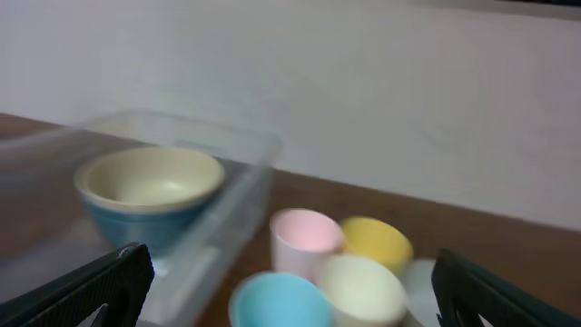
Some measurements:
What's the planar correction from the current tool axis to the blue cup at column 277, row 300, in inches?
left: 0.4; down: 6.2
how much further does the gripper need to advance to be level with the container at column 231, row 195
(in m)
0.170
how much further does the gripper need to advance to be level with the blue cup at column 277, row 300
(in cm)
12.3
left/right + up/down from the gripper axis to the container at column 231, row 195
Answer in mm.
left: 54; down: 74
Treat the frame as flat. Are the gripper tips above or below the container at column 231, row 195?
below
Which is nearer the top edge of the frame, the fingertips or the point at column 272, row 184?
the point at column 272, row 184
